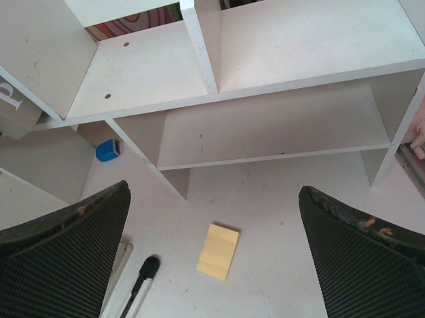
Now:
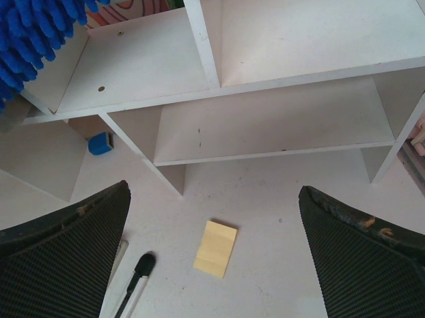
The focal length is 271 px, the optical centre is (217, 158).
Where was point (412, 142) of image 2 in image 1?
[411, 146]
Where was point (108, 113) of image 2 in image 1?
[114, 119]
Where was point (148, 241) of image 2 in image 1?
[152, 245]
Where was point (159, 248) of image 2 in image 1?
[163, 251]
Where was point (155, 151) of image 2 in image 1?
[159, 155]
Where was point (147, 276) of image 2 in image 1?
[152, 278]
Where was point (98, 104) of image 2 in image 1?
[105, 111]
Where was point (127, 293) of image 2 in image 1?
[131, 295]
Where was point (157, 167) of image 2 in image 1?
[161, 171]
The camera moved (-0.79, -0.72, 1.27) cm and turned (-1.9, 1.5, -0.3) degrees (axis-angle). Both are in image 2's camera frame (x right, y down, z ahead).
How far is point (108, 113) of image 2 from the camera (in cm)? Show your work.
Match in image 1: (114, 119)
Lens distortion: small
Corrected for the turn = (114, 119) rotated by (1.9, -1.5, 0.3) degrees = (105, 109)
Disparity in y = 109 - 113 = -4 px, too small to triangulate
Estimated depth ~ 29.1 cm
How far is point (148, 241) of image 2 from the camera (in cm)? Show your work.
Match in image 1: (152, 245)
Lens distortion: small
Corrected for the turn = (152, 245) rotated by (1.9, -1.5, 0.3) degrees = (145, 235)
Disparity in y = 235 - 241 = -6 px, too small to triangulate
Estimated depth ~ 46.0 cm
